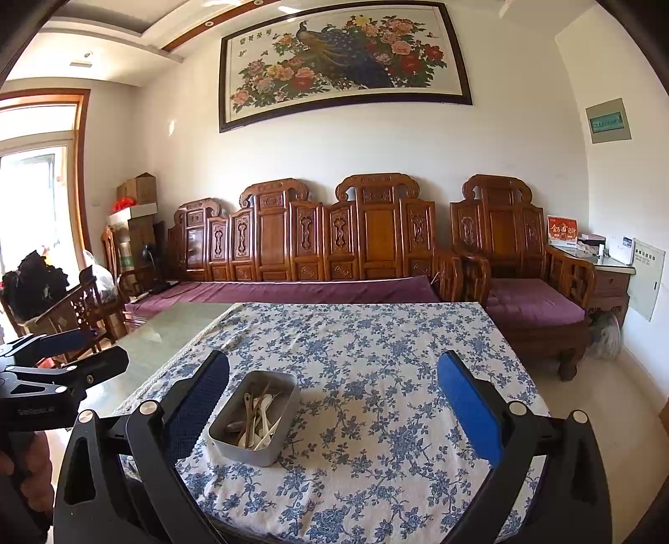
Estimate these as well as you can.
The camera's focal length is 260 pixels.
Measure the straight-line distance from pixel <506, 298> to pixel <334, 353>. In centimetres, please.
92 centimetres

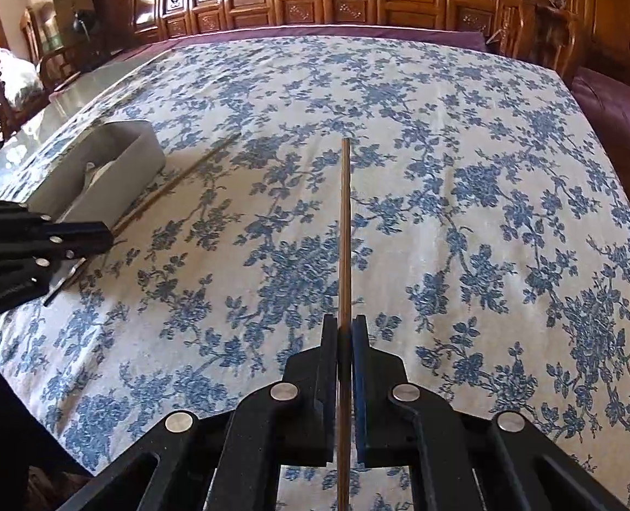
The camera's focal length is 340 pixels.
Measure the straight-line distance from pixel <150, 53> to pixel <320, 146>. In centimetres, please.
146 centimetres

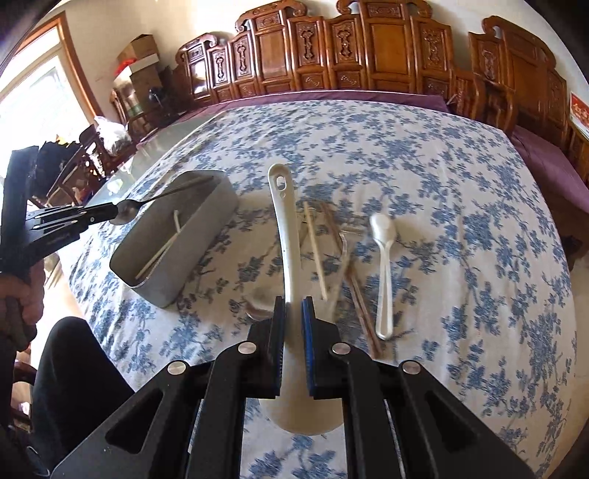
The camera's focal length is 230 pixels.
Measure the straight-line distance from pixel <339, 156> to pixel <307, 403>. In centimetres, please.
37 centimetres

